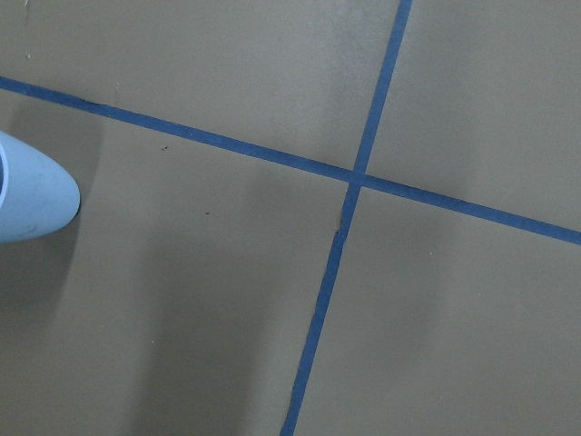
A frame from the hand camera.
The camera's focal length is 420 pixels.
* **distance from camera to point (362, 86):** 347 mm
* **distance from camera to point (344, 140):** 344 mm
* **distance from camera to point (2, 74):** 355 mm
* **distance from point (362, 86) to point (450, 375):** 243 mm
* **measured depth of point (463, 142):** 342 mm
* **depth reading for point (450, 375):** 331 mm
* **estimated depth of point (46, 378):** 340 mm
